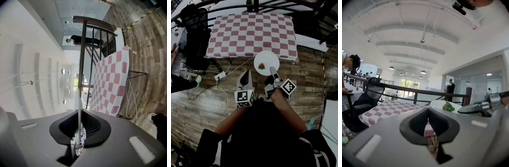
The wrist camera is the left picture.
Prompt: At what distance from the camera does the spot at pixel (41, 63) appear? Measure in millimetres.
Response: About 2563 millimetres

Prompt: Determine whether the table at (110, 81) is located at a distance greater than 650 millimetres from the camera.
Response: No

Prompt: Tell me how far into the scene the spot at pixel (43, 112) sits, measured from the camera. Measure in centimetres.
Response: About 295.5 centimetres

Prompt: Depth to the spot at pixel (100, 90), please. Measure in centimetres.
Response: About 61.6 centimetres

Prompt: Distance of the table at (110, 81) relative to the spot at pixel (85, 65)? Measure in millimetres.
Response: About 2099 millimetres

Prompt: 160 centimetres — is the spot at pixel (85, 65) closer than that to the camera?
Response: No

